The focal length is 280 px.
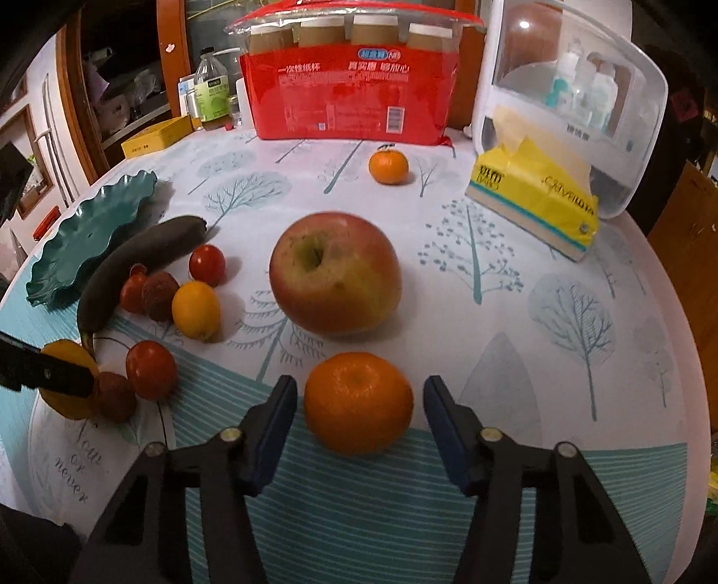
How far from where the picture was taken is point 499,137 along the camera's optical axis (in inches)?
8.51

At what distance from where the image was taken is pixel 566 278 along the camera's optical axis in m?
0.189

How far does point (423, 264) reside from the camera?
19.0 centimetres

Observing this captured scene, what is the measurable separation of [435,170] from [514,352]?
0.772 ft

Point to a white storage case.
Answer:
(570,90)

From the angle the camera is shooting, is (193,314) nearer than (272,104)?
Yes

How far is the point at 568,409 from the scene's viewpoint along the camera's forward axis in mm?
124

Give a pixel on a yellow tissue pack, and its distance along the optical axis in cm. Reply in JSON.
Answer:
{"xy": [534, 198], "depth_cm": 19.6}

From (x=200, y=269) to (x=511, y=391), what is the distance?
0.207 metres

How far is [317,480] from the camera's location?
4.26 inches

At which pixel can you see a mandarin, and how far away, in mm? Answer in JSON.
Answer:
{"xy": [358, 402], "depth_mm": 97}

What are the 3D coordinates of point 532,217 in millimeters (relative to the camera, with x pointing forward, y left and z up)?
(209, -161, 86)

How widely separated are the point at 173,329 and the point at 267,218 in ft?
0.404

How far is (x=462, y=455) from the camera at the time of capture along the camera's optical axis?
0.224ft

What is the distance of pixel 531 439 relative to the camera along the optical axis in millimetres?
117

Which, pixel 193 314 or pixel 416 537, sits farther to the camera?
pixel 193 314

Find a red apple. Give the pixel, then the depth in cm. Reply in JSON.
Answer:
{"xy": [334, 274], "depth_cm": 11.4}

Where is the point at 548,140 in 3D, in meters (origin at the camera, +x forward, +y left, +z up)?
(0.196, -0.197, 0.176)

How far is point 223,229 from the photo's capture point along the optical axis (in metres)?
0.212

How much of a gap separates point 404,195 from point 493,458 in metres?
0.237

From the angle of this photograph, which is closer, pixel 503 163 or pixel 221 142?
pixel 503 163
